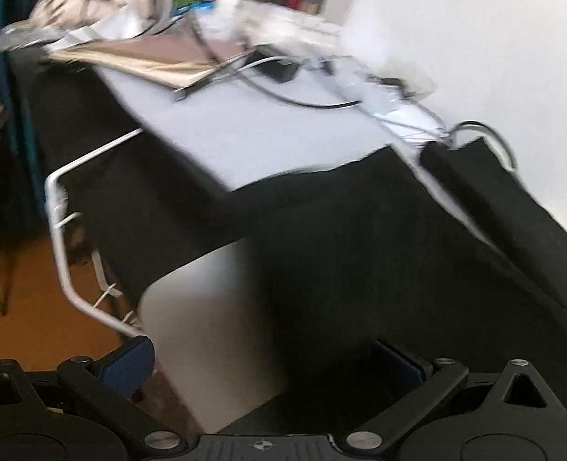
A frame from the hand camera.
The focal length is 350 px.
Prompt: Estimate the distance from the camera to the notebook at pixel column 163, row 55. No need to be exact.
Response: 326 mm

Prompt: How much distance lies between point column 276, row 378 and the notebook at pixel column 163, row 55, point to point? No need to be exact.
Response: 338 mm

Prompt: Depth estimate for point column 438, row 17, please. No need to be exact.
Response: 474 mm

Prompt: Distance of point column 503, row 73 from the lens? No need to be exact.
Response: 439 mm

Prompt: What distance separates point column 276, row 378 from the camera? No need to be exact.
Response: 156 mm

